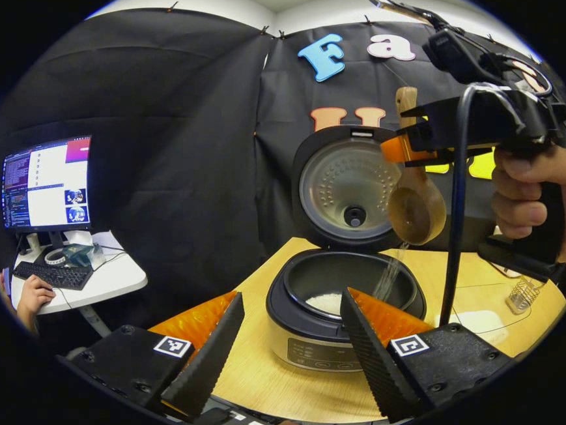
1. what depth is the point at <181, 279> at
Roughly is fine.
82 centimeters
2. From the camera, how far is the point at <266, 133>? Roughly is fine.
90 centimeters
3. Which one is closer to the lens, the point at <216, 283> or the point at <391, 326>, in this image?
the point at <391, 326>
4. Can you tell how far the point at <146, 108> is from the camera? Roughly is fine.
56 centimeters
5. Determine whether the point at <272, 77> is positioned farther from the camera than the point at <462, 280>. (Y/N)
Y
6. Find the distance between the point at <462, 280> and the point at <391, 326>. Roughly is fine.
60 centimeters
7. I need the actual distance from the point at <216, 283> to the point at <146, 108>, not the on-screen one. Roughly is fine.
94 centimeters
